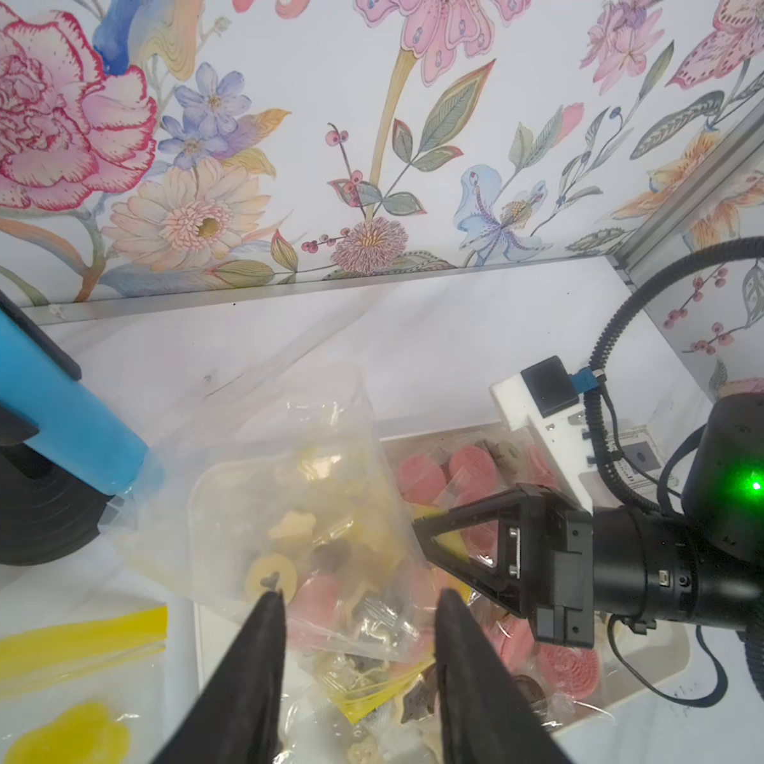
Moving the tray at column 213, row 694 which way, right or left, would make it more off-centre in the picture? left
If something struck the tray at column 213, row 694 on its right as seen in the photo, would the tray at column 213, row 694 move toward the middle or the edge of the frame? the edge
